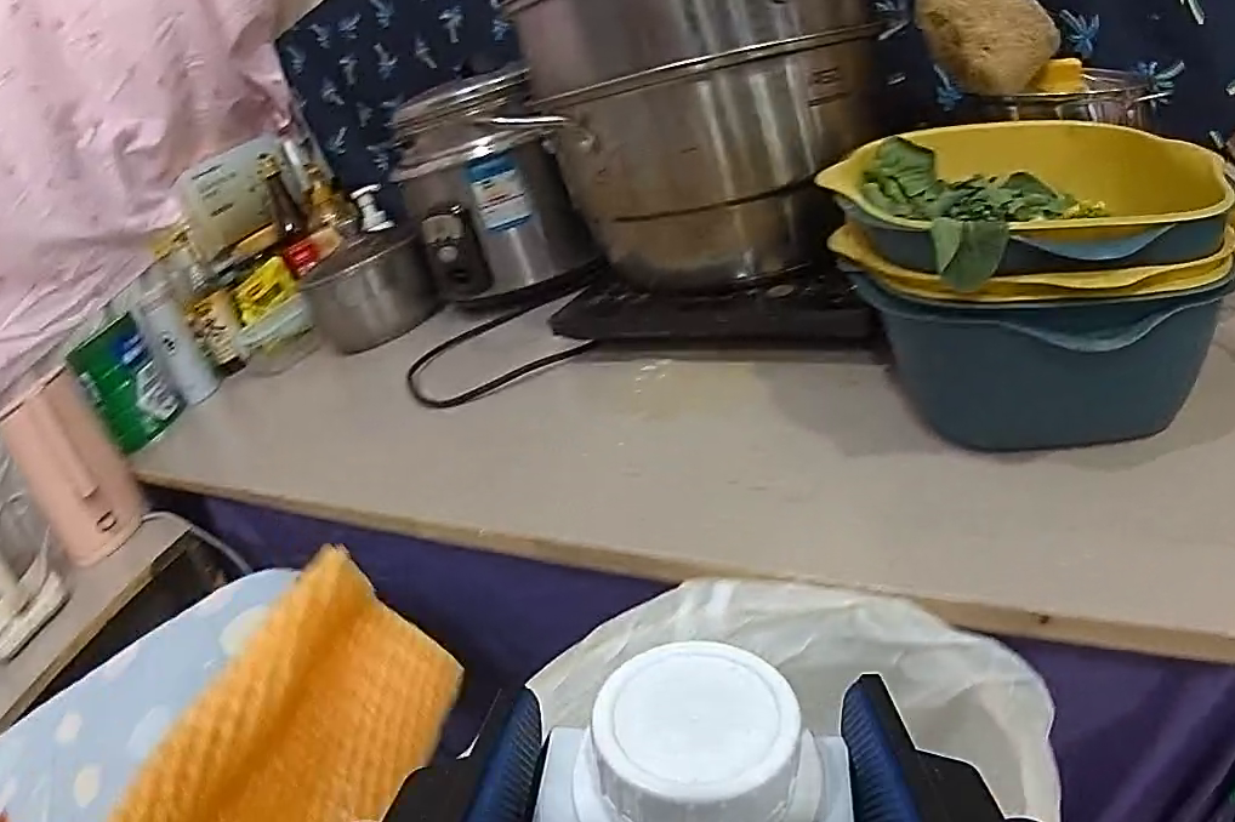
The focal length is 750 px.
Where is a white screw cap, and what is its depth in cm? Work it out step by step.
Pixel: (692, 730)
Endpoints: (589, 741), (798, 757)
Apparent size = √((798 − 589)² + (757 − 741)²) = 210 px
Actual size ≈ 2.7 cm
Depth = focal length × actual size / apparent size = 750 × 2.7 / 210 = 9.6 cm
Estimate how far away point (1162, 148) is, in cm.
34.8
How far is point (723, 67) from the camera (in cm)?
42.3
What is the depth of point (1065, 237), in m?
0.274
